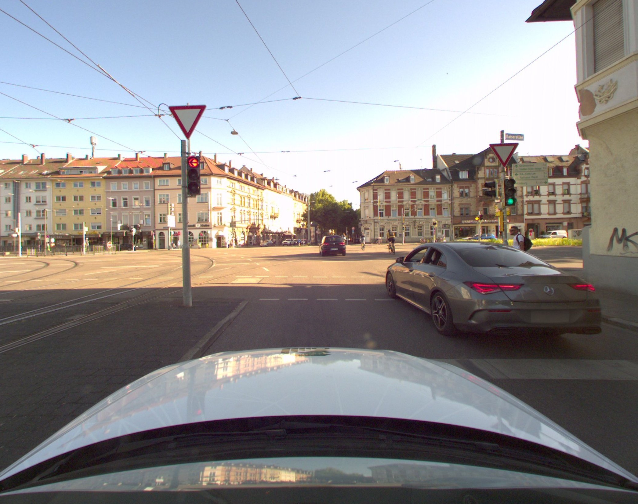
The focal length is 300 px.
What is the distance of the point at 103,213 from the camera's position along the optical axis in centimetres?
5555

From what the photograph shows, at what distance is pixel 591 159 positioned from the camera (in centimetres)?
781

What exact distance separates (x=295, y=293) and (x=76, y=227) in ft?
223

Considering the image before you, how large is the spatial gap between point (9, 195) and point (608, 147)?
83303mm

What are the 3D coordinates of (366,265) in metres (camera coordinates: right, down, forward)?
(2.27, 0.63, 14.53)

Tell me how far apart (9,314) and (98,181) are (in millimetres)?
64052

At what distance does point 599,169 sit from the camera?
300 inches

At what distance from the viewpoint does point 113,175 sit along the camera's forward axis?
5504 cm

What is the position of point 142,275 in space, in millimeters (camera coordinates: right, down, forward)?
(-7008, 931, 11397)

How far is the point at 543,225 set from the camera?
59437 millimetres

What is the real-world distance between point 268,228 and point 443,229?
138ft

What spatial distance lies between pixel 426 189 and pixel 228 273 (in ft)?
177

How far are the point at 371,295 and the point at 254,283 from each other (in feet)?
11.8

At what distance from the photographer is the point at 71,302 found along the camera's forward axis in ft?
21.8

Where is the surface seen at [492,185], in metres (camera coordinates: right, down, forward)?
(5.29, -2.03, 9.32)

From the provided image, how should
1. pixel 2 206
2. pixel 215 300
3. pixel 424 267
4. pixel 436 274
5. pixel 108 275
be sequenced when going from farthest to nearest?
pixel 2 206
pixel 108 275
pixel 215 300
pixel 424 267
pixel 436 274

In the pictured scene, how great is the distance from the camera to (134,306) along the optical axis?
20.1 ft

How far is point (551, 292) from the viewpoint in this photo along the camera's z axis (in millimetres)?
3693

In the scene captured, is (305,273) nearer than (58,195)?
Yes

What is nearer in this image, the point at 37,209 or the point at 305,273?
the point at 305,273

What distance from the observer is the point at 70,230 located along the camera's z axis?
55381mm

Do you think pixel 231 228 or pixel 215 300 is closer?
pixel 215 300

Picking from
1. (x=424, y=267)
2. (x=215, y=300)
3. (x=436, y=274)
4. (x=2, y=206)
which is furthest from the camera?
(x=2, y=206)
